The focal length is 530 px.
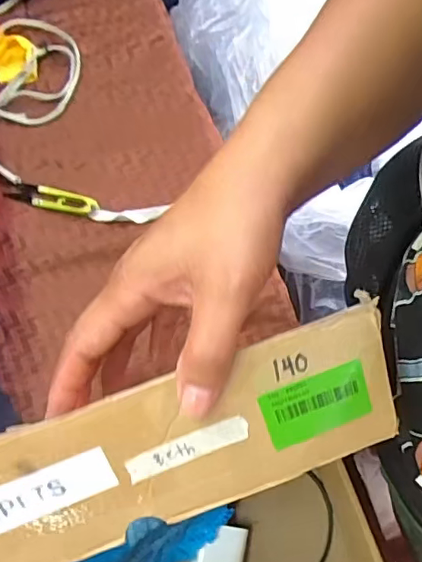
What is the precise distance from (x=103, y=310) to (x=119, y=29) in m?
0.548

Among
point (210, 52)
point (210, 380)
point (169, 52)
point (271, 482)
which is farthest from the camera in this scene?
point (210, 52)

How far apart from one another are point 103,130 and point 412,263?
1.378 feet

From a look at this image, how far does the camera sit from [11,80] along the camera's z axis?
670 mm

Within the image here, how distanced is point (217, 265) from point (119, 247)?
364mm

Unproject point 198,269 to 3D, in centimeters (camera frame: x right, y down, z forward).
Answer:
(-0.4, -0.2, 22.6)

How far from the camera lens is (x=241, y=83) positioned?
0.699m

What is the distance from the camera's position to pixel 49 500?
0.224 m

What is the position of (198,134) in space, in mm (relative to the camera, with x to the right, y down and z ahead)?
(-10, -148, 623)

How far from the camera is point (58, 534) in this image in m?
0.229

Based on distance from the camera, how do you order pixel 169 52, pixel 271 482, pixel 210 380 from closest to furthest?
pixel 210 380 → pixel 271 482 → pixel 169 52

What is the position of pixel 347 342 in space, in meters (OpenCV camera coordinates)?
(0.061, 0.028, 0.231)

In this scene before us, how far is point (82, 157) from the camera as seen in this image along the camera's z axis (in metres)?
0.623

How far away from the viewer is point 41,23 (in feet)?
2.296

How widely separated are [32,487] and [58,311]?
34.5cm

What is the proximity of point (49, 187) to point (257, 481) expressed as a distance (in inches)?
17.94

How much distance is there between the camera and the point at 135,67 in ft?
2.196

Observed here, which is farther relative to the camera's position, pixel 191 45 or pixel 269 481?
pixel 191 45

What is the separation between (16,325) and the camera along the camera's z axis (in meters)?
0.554

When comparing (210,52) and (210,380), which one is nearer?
(210,380)

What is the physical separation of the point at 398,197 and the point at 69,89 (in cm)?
41.4

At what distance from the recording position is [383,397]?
0.239 meters
